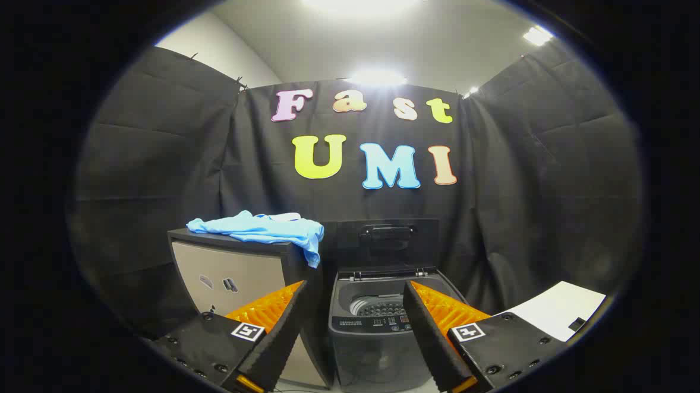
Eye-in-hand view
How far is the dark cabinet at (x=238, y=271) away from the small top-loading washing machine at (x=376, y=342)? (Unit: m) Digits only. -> 0.365
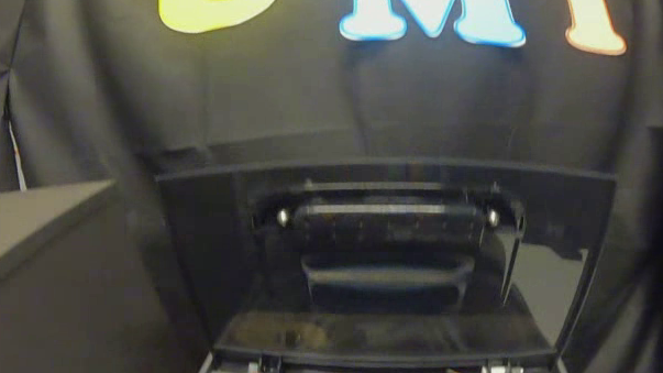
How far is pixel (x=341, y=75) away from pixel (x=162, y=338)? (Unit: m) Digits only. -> 0.551
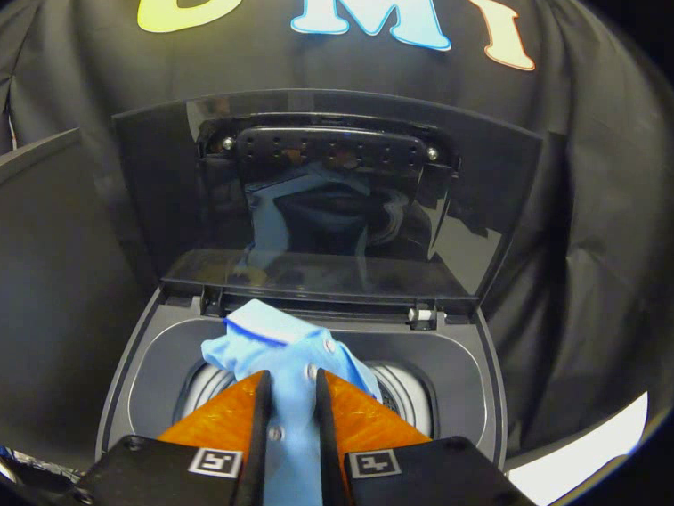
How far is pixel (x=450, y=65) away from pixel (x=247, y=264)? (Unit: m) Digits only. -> 0.633
